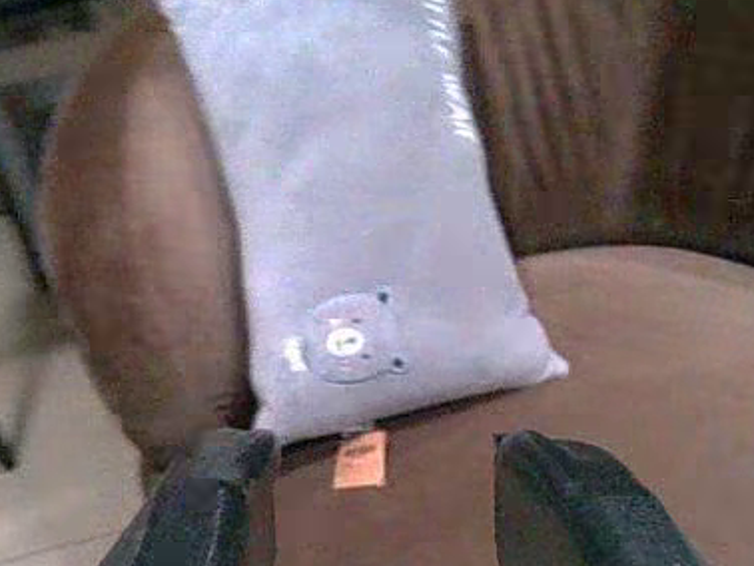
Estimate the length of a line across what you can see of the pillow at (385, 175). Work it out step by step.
True span ≈ 22.5 cm
Endpoints: (235, 214), (481, 151)
Span in the image = √((481 - 235)² + (214 - 151)²) = 254 px
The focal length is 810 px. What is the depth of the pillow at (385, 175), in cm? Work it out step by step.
Distance from the camera = focal length · true span / span in the image = 810 · 22.5 / 254 = 71.8 cm
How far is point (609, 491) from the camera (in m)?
0.077
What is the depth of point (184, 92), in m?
0.718
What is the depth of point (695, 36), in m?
0.827
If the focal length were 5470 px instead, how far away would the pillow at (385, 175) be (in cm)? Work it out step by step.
Distance from the camera = focal length · true span / span in the image = 5470 · 22.5 / 254 = 484.5 cm
